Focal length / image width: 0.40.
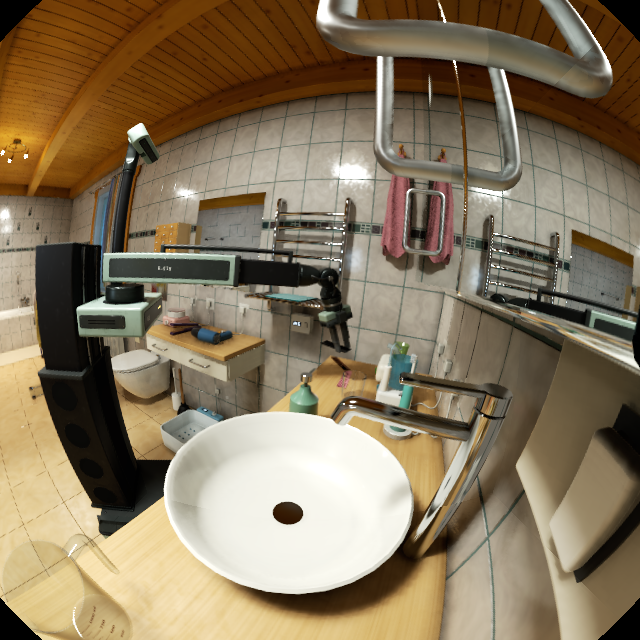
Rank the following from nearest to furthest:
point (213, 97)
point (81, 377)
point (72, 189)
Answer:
point (81, 377) → point (213, 97) → point (72, 189)

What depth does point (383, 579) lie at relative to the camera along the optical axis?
23.7 centimetres

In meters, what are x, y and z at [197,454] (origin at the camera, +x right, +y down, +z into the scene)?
(-0.221, 0.243, 0.380)

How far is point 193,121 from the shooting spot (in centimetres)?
143.4

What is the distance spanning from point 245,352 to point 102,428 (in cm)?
87.2

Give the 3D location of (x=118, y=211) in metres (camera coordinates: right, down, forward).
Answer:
(-0.763, -0.411, 0.693)

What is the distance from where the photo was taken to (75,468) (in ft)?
1.738

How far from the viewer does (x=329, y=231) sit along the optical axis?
4.375 ft

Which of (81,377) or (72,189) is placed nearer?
(81,377)

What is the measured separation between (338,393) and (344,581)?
71.6 cm

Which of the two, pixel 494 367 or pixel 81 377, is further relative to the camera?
pixel 81 377

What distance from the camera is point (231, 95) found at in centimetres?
127.2

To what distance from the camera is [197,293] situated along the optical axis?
5.691 ft

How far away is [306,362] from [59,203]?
526.3 cm

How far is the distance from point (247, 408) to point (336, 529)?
1.529m

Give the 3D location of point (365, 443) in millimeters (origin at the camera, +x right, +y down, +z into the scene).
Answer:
(90, 245, 462)

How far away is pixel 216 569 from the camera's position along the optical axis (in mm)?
165

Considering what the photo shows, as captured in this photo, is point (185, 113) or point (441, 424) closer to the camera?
point (441, 424)

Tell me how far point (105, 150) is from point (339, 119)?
9.471 feet

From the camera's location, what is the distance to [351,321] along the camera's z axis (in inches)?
53.86

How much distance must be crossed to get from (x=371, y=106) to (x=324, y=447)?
1.673m

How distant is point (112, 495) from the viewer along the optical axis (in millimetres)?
610

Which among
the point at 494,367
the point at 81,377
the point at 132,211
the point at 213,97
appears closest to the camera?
the point at 494,367
